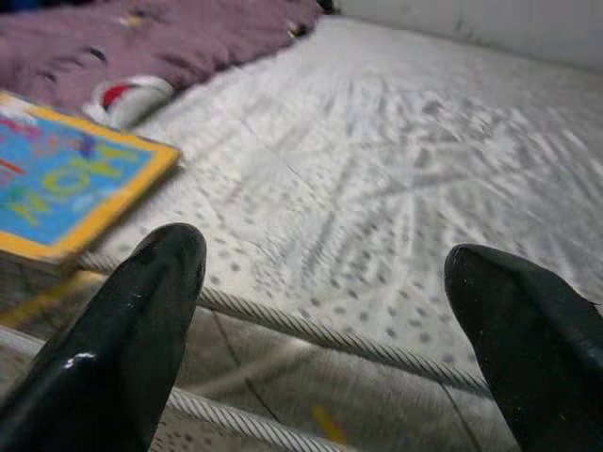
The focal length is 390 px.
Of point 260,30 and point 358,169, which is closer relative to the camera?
point 358,169

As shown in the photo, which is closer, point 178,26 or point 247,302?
point 247,302

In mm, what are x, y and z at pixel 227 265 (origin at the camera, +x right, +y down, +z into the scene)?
(-53, 27, 268)

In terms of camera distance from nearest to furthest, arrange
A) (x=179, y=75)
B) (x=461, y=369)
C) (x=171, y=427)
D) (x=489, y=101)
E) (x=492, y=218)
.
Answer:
(x=461, y=369)
(x=171, y=427)
(x=492, y=218)
(x=179, y=75)
(x=489, y=101)

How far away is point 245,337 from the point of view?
9.22 inches

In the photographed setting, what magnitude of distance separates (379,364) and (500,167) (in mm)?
357

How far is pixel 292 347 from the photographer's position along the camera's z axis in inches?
9.05

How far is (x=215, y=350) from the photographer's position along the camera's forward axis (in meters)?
0.237

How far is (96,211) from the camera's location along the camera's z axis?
0.276 metres

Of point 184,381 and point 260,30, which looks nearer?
point 184,381

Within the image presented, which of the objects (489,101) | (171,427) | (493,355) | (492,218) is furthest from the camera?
(489,101)

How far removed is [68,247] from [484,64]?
107.5cm

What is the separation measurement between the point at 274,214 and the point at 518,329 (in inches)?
10.49

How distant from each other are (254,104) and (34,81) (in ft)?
0.813

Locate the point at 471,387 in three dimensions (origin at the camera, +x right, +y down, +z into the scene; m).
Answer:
(0.097, 0.093, 0.220)

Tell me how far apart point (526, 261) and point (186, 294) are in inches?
2.93

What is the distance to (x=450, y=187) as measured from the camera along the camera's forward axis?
0.410 meters

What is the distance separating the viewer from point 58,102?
38.7cm

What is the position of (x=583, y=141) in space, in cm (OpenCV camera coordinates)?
(45.2, -13.7, 61.3)

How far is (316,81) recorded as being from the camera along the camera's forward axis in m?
0.651

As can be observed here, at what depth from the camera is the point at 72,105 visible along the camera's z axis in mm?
389

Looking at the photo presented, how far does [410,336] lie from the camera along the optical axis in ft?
0.791

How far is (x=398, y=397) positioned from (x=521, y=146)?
467mm
